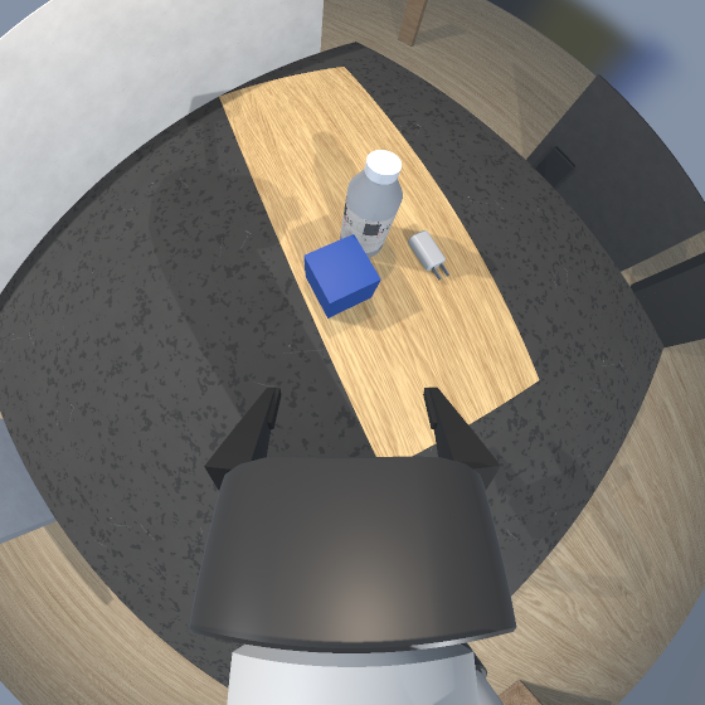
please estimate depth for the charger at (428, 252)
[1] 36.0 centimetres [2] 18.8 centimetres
1
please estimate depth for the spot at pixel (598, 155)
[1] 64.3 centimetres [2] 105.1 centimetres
2
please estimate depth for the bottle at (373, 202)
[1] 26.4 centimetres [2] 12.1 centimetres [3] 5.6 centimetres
1
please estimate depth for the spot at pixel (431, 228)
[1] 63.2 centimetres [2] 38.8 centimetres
2
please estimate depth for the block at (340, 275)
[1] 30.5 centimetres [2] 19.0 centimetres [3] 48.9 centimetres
1
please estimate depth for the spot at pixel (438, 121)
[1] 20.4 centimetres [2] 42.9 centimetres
2
